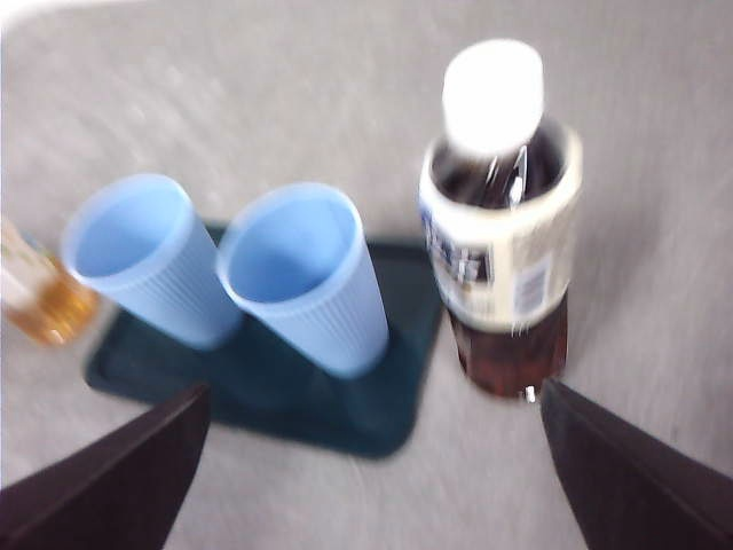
the depth at pixel <392, 480>? In millimeters, please. Reply in plain English. The estimated depth of pixel <392, 480> from the camera is 309 mm.
From the camera's point of view, is pixel <605, 492> or pixel <569, 70> farther away? Reply in plain English. As for pixel <569, 70> and pixel <605, 492>, the farther away is pixel <569, 70>.
Which is nearer to the camera, would you say: pixel <170, 335> or pixel <55, 188>? Reply in plain English. Between pixel <170, 335> and pixel <55, 188>, the one that comes first in depth is pixel <170, 335>.
Next, the distance between pixel <569, 70> and pixel <693, 385>. In millimeters, please. Reply in plain English. Straight-line distance, pixel <569, 70> to pixel <693, 385>: 297 mm.
please estimate depth for pixel <693, 385>
In millimeters, please. Reply in plain English. Measured from the camera, pixel <693, 385> is 297 mm away.
what's the real distance pixel <392, 480> to pixel <170, 335>
In millimeters, please. Reply in plain English. The real-world distance between pixel <392, 480> and pixel <170, 335> is approximately 212 mm.
